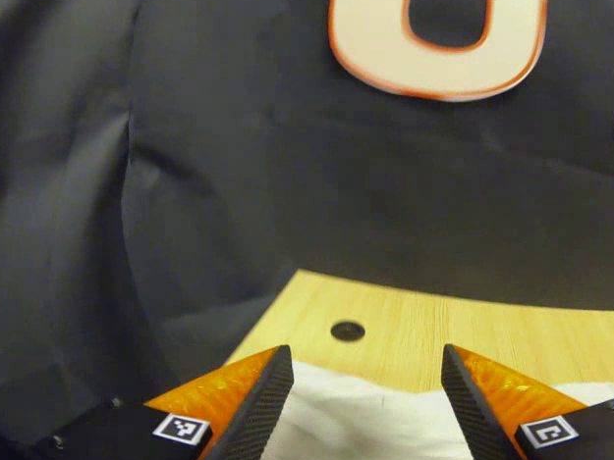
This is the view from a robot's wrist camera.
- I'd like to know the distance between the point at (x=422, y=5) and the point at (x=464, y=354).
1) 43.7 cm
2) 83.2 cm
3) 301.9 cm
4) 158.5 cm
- 1
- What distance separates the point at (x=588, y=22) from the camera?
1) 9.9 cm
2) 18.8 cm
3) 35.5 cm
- 2
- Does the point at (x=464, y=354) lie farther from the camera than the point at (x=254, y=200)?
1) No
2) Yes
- 1
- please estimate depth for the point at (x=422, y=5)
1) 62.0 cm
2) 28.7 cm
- 2
